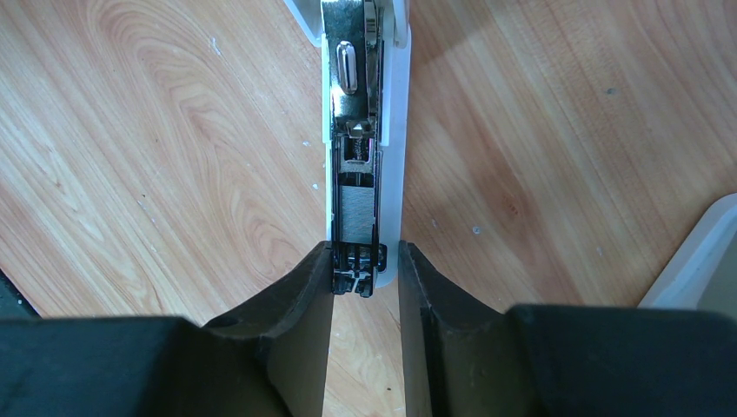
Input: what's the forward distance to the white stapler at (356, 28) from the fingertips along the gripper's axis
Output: 0.6 inches
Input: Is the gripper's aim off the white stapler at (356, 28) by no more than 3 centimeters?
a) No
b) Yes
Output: a)
